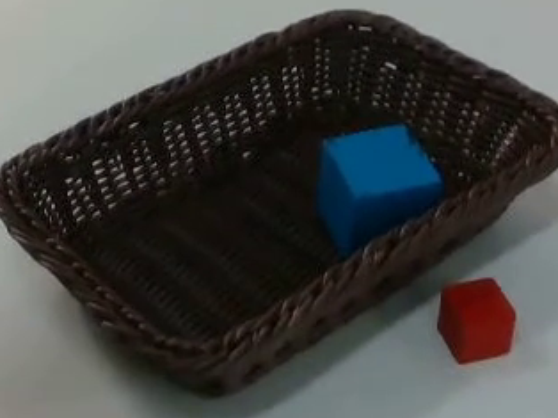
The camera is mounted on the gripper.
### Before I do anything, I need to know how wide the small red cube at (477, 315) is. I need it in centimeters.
4.0 cm

